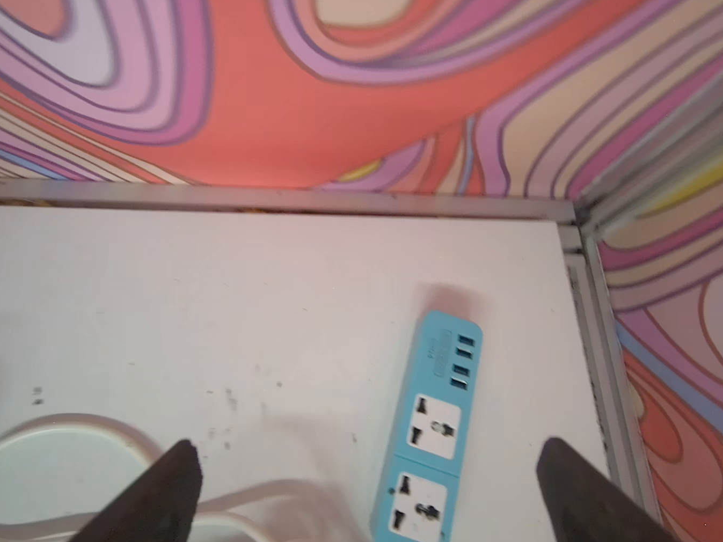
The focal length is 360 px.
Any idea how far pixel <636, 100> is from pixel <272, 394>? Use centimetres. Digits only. 35.1
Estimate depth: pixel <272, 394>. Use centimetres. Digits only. 29.5
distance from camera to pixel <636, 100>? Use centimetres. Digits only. 26.3
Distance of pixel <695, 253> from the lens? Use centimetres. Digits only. 27.3
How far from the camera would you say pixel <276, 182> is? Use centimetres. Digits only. 36.8
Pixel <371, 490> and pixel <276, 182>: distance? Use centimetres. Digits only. 27.2
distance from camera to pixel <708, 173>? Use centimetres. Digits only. 26.3
